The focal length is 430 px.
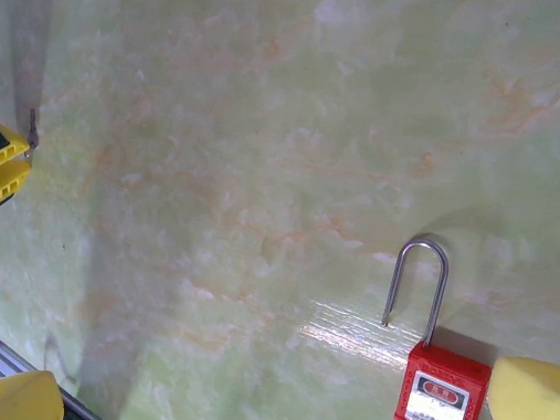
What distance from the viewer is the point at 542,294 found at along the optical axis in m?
0.211

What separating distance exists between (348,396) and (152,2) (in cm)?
32.3

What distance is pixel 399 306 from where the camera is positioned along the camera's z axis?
0.252 meters

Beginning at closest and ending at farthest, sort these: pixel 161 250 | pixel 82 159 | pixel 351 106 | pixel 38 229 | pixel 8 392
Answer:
pixel 8 392
pixel 351 106
pixel 161 250
pixel 82 159
pixel 38 229

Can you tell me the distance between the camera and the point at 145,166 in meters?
0.363

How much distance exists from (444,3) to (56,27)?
0.366 meters

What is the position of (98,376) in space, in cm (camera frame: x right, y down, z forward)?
(-19.2, 17.6, 44.4)

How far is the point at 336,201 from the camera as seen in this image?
26.7 cm

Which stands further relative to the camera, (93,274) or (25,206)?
(25,206)

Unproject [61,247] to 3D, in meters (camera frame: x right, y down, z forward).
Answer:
(-0.237, 0.040, 0.455)

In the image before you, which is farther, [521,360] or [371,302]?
[371,302]

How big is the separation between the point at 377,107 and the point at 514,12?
0.077 m

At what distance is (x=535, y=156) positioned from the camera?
0.677ft

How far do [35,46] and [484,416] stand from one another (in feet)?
1.654

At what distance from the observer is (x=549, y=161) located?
204mm

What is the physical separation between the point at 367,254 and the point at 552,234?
0.095 m

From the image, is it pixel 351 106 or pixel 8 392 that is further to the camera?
pixel 351 106

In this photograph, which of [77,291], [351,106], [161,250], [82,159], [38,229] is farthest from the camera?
[38,229]

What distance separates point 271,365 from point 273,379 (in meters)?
0.011

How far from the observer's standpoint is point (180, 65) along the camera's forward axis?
326mm

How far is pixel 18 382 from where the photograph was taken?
0.081 metres

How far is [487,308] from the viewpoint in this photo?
22.6 cm

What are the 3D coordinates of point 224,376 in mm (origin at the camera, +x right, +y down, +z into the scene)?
(-44, 133, 339)
